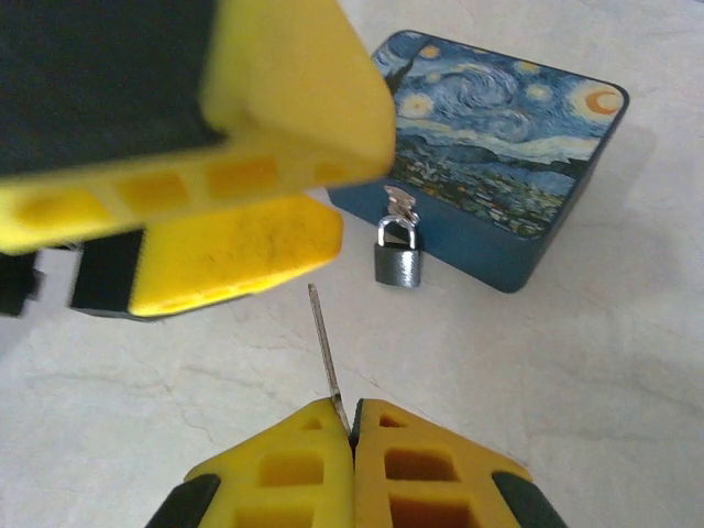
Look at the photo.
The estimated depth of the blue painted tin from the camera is 26.0 centimeters.
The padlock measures 3.0 centimeters across.
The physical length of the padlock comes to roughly 4.8 centimeters.
